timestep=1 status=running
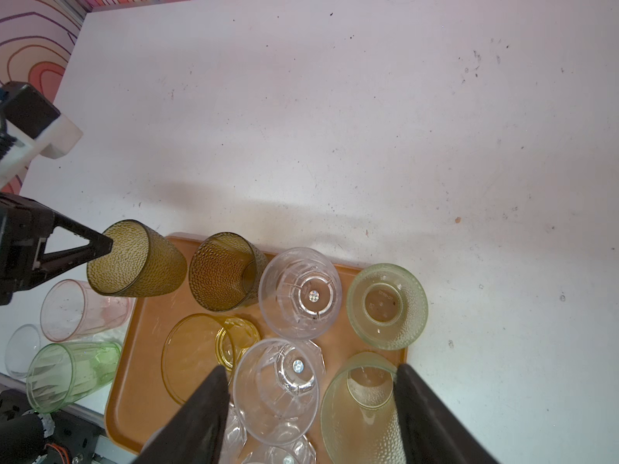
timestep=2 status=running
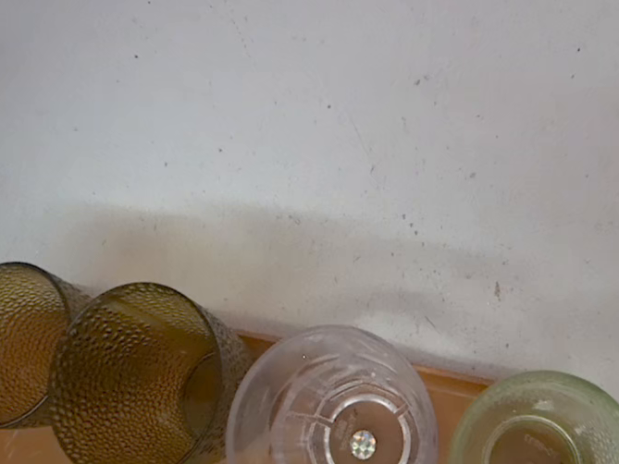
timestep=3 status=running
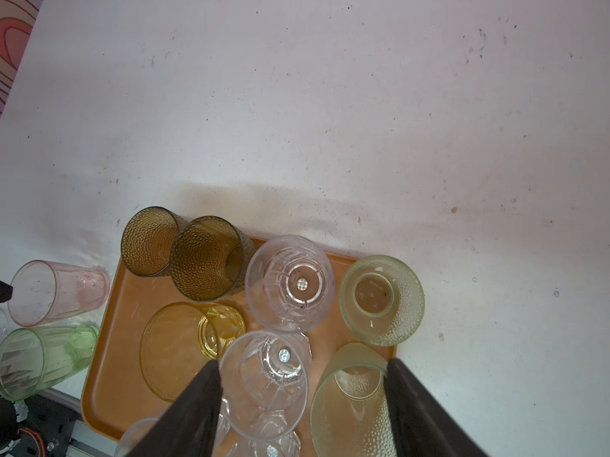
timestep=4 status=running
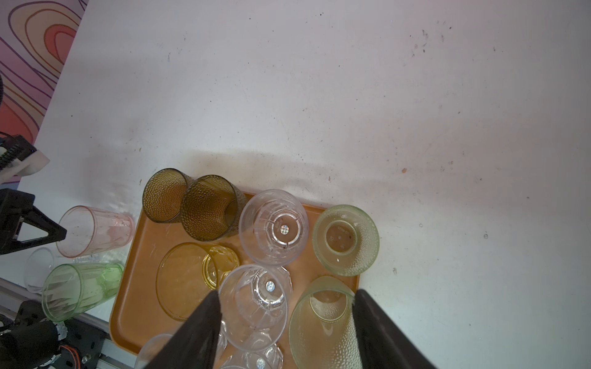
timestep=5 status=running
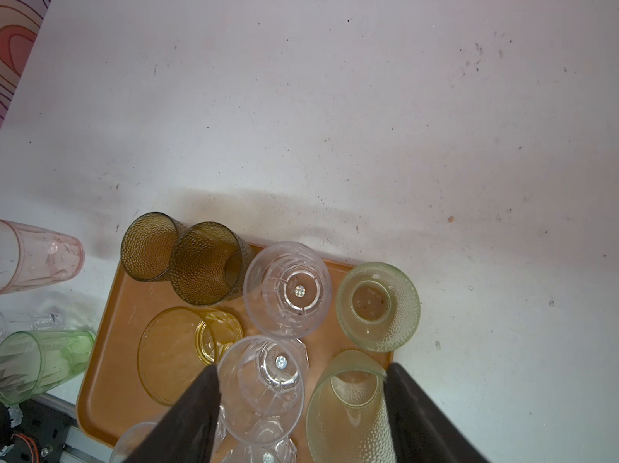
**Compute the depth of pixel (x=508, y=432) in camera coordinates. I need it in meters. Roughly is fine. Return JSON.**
{"result_m": 0.27}

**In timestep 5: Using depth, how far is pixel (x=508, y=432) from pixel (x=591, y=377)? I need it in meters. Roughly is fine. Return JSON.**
{"result_m": 0.10}

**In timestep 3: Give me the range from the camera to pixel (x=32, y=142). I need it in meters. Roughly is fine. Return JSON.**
{"result_m": 0.44}

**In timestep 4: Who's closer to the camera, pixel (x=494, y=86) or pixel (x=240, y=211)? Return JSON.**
{"result": "pixel (x=240, y=211)"}

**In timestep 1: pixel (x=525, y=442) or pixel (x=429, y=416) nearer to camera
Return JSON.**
{"result": "pixel (x=429, y=416)"}

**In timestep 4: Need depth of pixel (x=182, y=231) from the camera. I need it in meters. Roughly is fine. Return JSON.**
{"result_m": 0.36}

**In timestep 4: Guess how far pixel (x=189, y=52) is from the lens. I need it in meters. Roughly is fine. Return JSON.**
{"result_m": 0.44}

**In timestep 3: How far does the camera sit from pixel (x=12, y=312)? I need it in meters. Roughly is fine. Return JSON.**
{"result_m": 0.30}

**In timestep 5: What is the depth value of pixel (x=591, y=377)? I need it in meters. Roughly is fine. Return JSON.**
{"result_m": 0.27}

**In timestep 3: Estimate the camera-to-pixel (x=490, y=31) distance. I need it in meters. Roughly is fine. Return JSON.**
{"result_m": 0.34}

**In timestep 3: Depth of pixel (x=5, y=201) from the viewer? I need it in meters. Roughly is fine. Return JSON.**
{"result_m": 0.43}

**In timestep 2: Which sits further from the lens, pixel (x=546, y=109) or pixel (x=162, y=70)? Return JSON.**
{"result": "pixel (x=162, y=70)"}

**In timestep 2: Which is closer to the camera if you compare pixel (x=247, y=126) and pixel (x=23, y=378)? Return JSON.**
{"result": "pixel (x=23, y=378)"}

